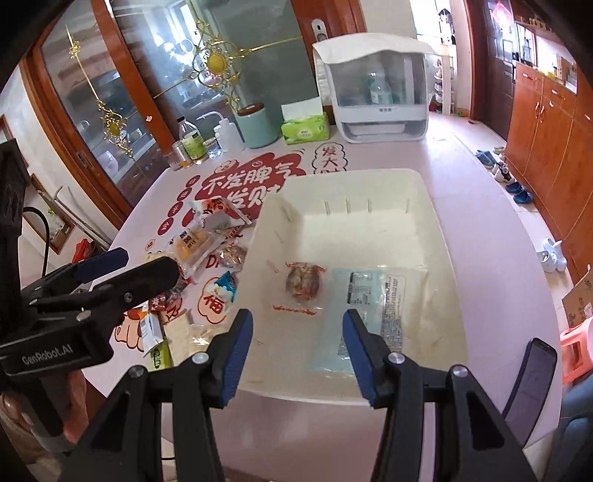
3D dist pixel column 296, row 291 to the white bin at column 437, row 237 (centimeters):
19.5
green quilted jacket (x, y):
can't see any green quilted jacket
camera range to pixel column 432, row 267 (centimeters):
25.4
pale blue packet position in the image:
column 365, row 297
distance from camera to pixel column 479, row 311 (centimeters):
23.3
